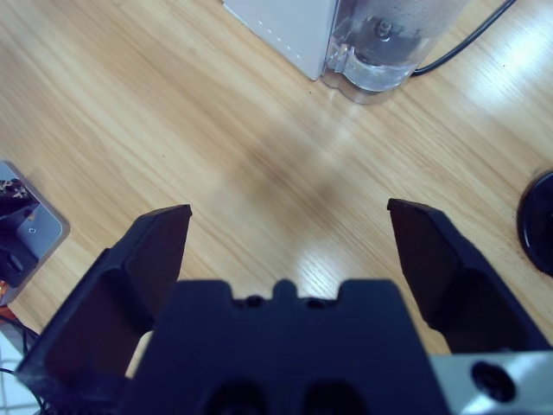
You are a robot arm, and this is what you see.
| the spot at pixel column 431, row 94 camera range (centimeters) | 25.3 |
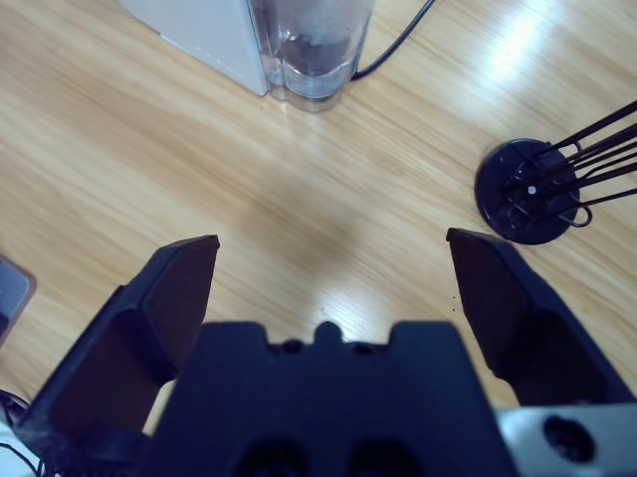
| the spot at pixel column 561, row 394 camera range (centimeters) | 6.6 |
